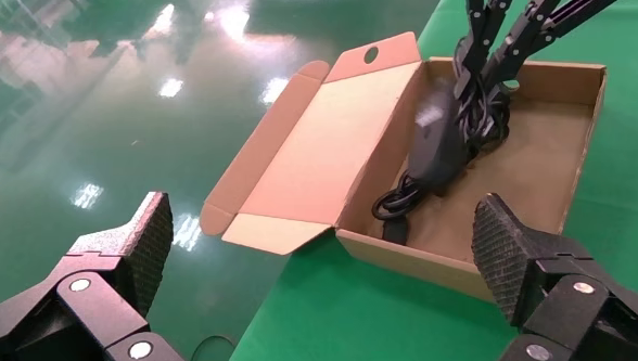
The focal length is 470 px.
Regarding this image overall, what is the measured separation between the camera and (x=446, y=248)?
0.45 meters

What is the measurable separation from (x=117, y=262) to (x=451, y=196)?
1.345ft

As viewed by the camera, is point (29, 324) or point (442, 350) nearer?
point (29, 324)

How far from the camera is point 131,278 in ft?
0.40

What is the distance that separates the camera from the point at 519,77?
1.650 ft

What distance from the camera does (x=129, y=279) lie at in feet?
0.39

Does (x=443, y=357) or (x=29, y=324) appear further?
(x=443, y=357)

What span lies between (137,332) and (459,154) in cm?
41.1

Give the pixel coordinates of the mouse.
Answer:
[432,140]

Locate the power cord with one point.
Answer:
[400, 204]

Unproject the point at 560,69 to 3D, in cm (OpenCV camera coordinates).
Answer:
(23.6, -10.8, 47.4)

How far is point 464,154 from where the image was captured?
0.47 meters

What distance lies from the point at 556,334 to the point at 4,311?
0.368 ft

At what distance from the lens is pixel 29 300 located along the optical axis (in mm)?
100

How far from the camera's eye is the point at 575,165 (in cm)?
45.5

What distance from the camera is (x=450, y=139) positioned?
0.46 metres

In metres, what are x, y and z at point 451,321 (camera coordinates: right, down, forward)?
(0.117, 0.124, 0.421)

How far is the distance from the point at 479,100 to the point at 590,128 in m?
0.11
